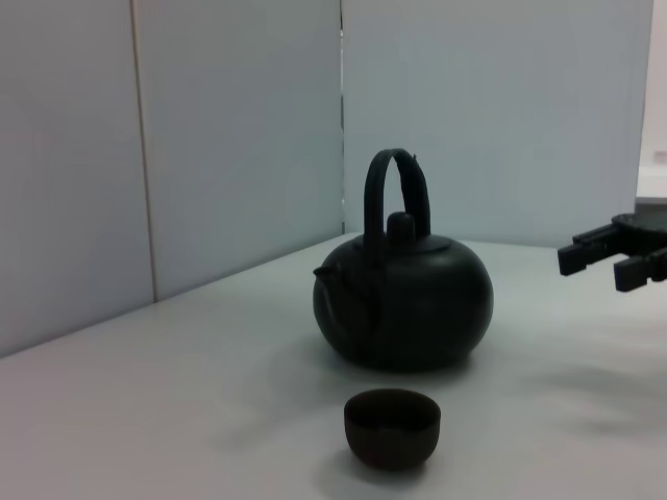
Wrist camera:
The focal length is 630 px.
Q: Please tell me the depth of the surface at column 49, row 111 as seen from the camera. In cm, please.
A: ~51.9 cm
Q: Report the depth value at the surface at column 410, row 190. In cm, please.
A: ~49.4 cm
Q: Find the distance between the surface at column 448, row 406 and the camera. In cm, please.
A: ~40.4 cm
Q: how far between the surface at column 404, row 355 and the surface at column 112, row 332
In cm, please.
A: ~27.1 cm
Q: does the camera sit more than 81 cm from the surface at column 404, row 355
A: No
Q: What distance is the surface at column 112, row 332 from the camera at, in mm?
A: ~558 mm
